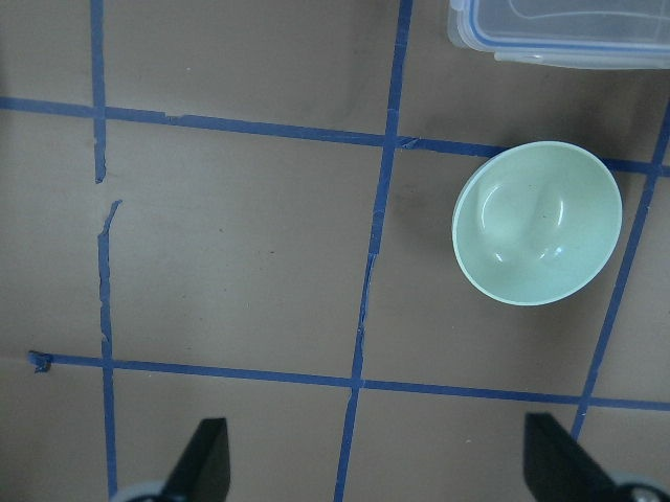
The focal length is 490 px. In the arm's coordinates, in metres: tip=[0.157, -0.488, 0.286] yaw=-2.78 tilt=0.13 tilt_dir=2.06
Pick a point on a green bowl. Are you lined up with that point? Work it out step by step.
Green bowl: at (536, 229)
Spot straight below the gripper: (344, 238)
Offset right in the image ≈ 0.172 m
Offset up in the image ≈ 0.005 m
Image right, in the arm's axes = (cos(yaw), sin(yaw)) = (cos(-2.78), sin(-2.78)) = (-0.935, -0.354)
Image up, in the arm's axes = (-sin(yaw), cos(yaw)) = (0.354, -0.935)
Move = offset right * image right + offset up * image up = 0.172 * (-0.935, -0.354) + 0.005 * (0.354, -0.935) = (-0.159, -0.066) m
Goal = tip + move = (0.157, -0.488) + (-0.159, -0.066) = (-0.002, -0.554) m
Length of the move = sqrt((-0.159)^2 + (-0.066)^2) = 0.172 m
Lined up (within 0.02 m)? 0.172 >= 0.02, so no
